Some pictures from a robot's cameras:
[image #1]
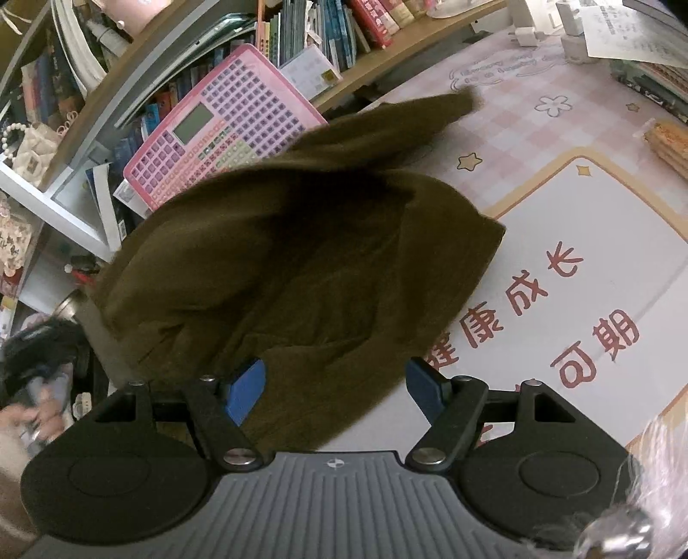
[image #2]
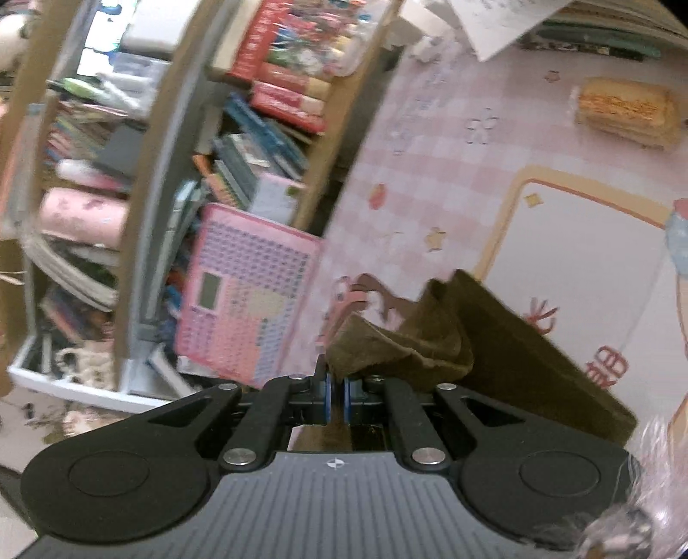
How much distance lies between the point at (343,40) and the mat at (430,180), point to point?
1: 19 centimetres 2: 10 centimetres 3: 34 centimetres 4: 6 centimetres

3

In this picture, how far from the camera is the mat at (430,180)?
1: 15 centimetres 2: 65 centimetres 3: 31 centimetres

3

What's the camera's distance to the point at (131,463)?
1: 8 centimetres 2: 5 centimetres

2

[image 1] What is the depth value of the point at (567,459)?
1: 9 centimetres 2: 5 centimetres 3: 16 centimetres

2

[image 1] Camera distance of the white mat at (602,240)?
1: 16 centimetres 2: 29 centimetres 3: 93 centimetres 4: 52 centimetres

1

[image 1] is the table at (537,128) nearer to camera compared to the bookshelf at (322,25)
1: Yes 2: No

1

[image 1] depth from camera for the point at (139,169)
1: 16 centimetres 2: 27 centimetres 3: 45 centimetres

3

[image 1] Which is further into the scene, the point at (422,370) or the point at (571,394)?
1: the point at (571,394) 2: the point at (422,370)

1

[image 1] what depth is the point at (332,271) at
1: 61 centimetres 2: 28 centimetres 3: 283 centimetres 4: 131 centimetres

2

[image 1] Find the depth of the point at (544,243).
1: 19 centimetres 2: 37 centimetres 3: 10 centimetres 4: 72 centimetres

1

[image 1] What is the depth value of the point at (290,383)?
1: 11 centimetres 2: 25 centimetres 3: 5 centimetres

2

